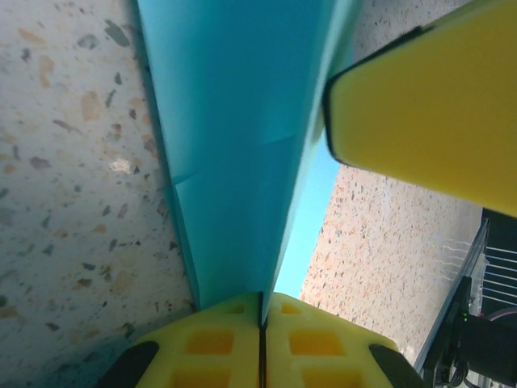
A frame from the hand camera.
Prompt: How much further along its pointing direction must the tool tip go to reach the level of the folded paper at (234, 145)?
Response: 1.0 cm

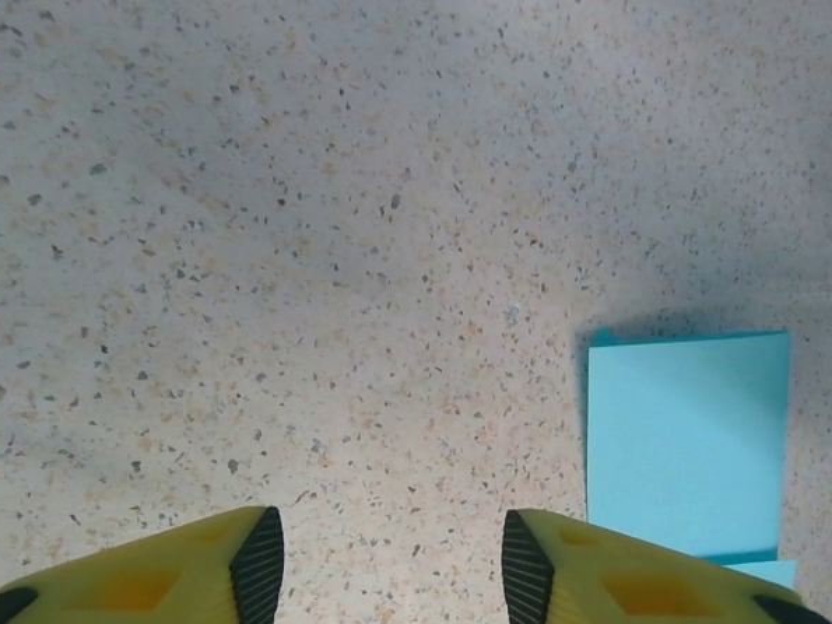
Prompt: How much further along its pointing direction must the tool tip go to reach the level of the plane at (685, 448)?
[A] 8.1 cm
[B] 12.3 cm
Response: [B]

